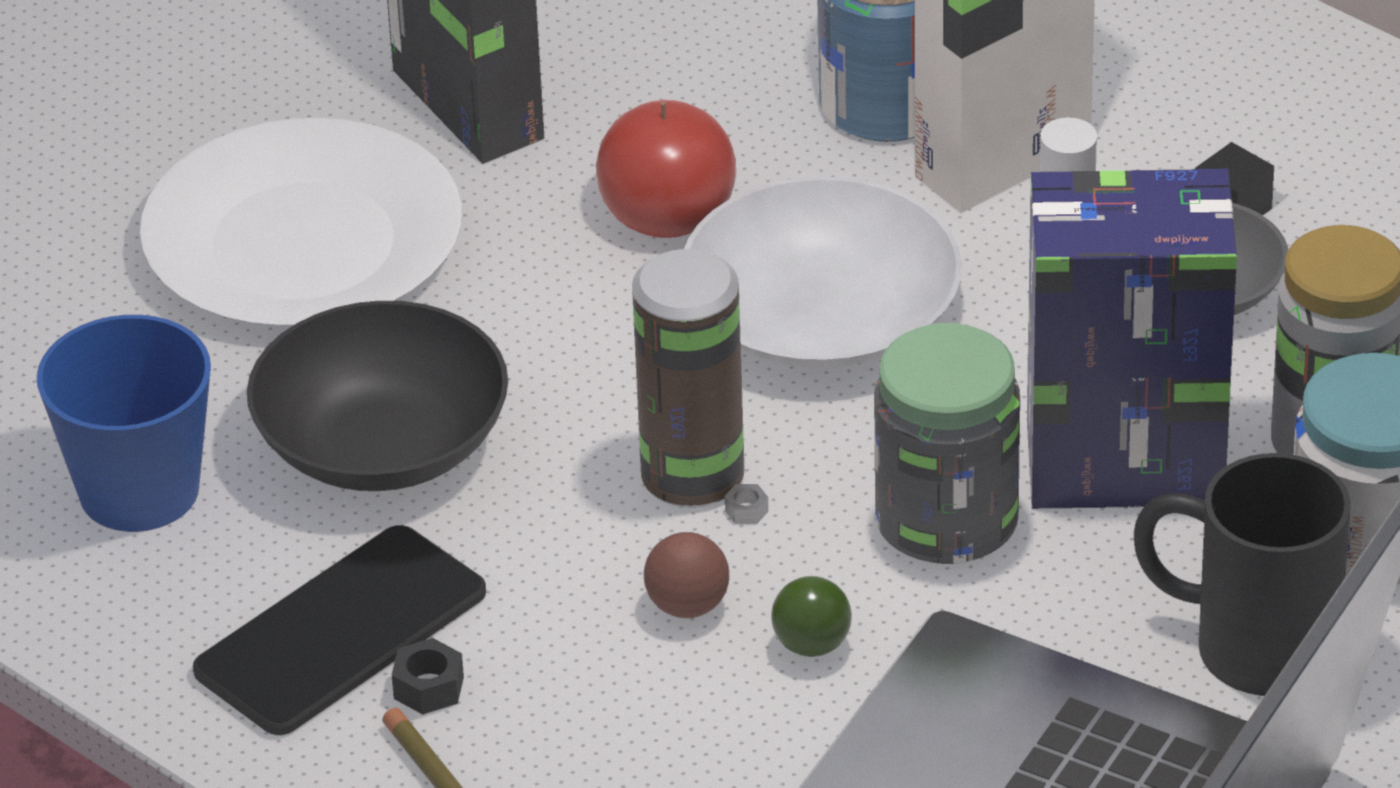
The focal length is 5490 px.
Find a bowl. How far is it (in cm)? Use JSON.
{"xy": [378, 394], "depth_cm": 285.6}
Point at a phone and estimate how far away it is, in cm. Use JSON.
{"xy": [338, 629], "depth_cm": 272.1}
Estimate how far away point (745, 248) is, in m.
2.922
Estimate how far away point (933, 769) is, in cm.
263.2
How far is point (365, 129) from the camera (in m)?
2.998
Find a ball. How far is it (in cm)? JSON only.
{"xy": [686, 575], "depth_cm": 270.2}
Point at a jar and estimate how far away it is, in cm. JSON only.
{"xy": [947, 444], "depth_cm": 269.3}
